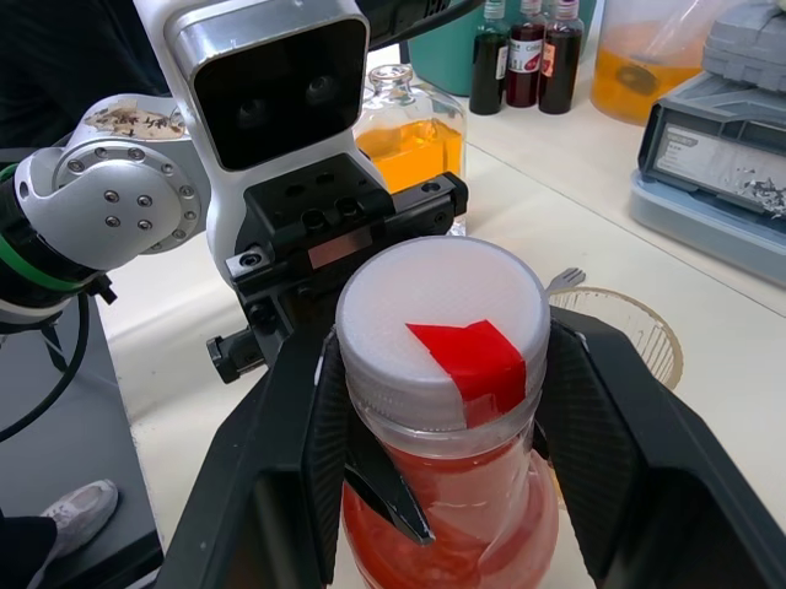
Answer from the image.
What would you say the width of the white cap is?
3.2 cm

